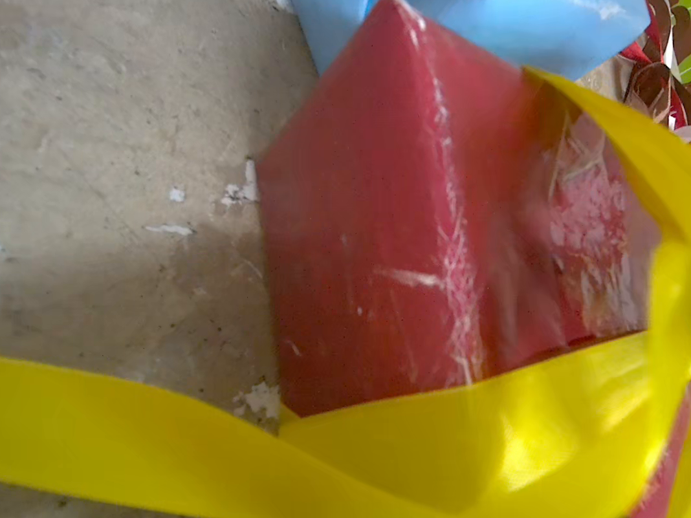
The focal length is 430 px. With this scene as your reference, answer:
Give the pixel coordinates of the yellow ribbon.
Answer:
[150, 431]

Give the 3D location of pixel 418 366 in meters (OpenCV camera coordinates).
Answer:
(0.014, 0.019, 0.080)

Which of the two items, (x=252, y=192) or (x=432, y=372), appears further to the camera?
(x=252, y=192)

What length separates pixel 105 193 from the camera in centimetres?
12.3

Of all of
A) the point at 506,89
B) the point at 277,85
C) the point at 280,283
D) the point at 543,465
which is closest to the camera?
the point at 543,465

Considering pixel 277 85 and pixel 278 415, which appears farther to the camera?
pixel 277 85

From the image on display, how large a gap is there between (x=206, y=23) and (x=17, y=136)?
61mm

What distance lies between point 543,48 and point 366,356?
0.404 ft

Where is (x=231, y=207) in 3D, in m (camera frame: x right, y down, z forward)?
(-0.032, -0.014, 0.139)

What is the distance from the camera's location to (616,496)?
0.215 feet

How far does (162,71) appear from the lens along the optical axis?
0.14m

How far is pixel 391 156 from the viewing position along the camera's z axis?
0.09 m

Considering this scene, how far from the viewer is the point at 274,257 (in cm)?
13.4

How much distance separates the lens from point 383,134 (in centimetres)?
9.0

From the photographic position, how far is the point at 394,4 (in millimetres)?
88

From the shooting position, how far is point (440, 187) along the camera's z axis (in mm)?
79

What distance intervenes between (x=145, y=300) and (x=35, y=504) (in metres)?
0.04
